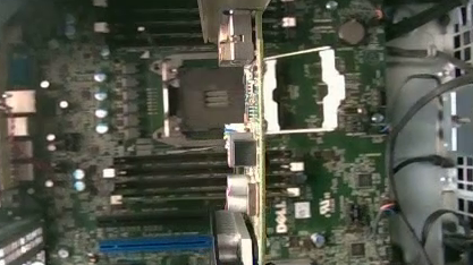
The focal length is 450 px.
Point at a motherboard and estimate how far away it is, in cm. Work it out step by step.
Position in the image: (140, 105)
Edge pixels: (34, 160), (382, 154)
Size in pixels = sqrt((382 - 34)^2 + (160 - 154)^2) = 348 px
True size: about 28.5 cm
Distance from the camera = focal length * true size / size in pixels = 450 * 28.5 / 348 = 36.9 cm
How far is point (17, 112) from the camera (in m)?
0.332
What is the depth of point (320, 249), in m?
0.374
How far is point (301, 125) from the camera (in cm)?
37.0
